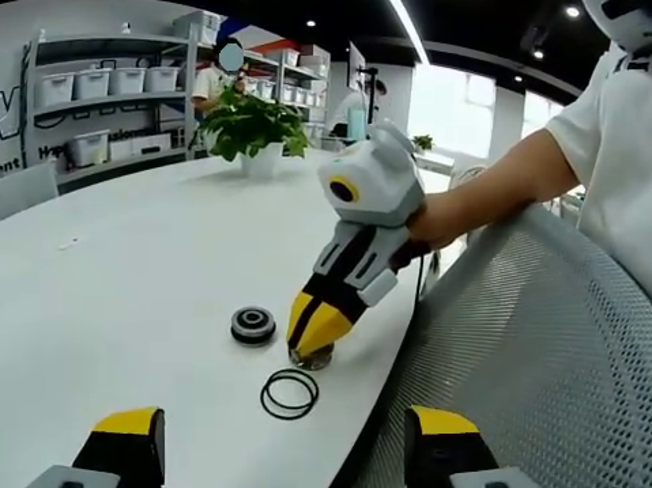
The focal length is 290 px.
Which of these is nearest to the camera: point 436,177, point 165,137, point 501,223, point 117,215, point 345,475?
point 345,475

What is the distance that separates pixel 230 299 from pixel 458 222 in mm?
266

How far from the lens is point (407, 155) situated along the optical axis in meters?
0.212

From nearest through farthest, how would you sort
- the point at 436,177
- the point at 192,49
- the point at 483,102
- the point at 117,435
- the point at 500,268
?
1. the point at 117,435
2. the point at 500,268
3. the point at 436,177
4. the point at 192,49
5. the point at 483,102

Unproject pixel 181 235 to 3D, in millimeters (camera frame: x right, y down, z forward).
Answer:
(-256, -20, 469)

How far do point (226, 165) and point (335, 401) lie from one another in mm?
1180

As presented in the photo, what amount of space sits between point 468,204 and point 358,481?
0.272 meters

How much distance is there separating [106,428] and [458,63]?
6.261 meters

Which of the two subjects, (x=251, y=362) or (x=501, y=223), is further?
(x=501, y=223)

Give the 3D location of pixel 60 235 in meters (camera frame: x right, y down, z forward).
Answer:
(-0.573, -0.043, 0.430)

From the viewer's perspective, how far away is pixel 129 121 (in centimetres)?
220.6

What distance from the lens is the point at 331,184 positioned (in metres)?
0.236

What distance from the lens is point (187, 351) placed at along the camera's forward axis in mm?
234

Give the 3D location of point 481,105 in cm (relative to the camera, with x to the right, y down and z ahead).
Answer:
(304.9, -277.7, 455.5)

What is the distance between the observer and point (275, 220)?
1.902 feet

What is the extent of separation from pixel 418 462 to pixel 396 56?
20.942 feet

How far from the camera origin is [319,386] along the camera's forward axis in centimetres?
22.3

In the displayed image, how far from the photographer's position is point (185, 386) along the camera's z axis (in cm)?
19.8

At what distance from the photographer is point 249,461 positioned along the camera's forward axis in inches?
5.88

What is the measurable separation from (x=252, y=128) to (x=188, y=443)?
881 mm

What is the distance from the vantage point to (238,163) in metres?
1.242

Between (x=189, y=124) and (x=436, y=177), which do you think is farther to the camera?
(x=189, y=124)

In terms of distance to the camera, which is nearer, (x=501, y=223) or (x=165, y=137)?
(x=501, y=223)
